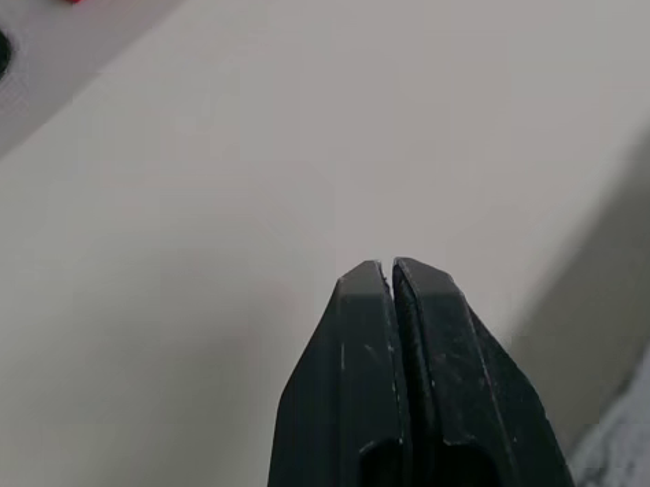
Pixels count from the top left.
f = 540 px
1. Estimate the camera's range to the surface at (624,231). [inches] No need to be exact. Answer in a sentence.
From where the picture was taken, the surface at (624,231) is about 7 inches away.
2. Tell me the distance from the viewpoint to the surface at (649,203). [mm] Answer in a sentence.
The surface at (649,203) appears at a camera distance of 172 millimeters.
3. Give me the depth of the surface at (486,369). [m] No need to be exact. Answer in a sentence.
The camera is separated from the surface at (486,369) by 0.07 meters.
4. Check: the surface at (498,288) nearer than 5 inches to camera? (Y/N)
N
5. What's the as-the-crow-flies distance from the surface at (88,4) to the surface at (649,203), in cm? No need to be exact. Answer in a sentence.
The direct distance between the surface at (88,4) and the surface at (649,203) works out to 33 centimeters.
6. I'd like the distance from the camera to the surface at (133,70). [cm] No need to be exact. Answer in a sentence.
From the lens, the surface at (133,70) is about 29 centimeters away.
